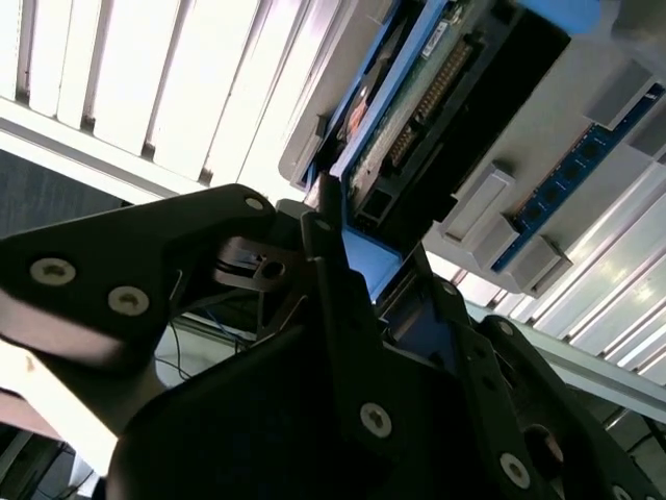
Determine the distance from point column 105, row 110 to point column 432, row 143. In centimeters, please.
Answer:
I'd say 22.8 cm.
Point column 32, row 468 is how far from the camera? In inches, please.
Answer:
I'd estimate 58.2 in.
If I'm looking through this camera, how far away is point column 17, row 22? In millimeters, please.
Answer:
Approximately 228 mm.
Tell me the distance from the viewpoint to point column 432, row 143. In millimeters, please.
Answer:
Somewhere near 108 mm.
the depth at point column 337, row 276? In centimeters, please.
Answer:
9.3 cm from the camera.
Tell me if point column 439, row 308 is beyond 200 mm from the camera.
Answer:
No.
